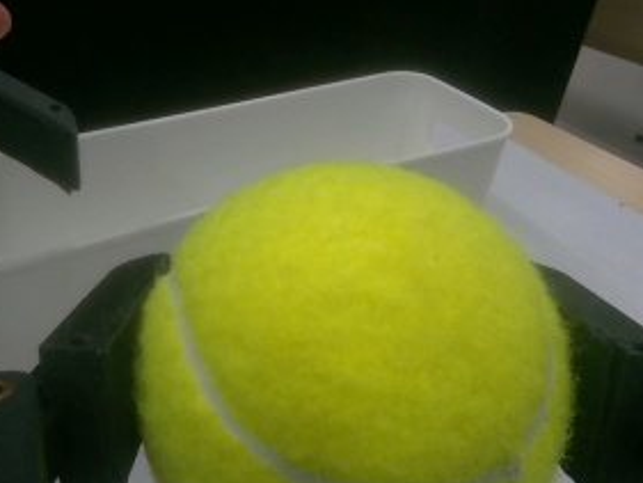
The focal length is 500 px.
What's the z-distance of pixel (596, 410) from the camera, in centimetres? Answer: 7.5
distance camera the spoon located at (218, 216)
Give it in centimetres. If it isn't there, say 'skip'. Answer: skip
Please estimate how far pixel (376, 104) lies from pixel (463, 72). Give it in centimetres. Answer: 118.8
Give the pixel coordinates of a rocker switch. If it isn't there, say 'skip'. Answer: skip
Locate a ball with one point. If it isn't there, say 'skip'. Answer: (351, 355)
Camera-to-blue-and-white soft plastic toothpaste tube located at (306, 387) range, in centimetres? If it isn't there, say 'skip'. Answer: skip
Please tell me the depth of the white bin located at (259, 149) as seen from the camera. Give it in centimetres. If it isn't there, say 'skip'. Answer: 28.9
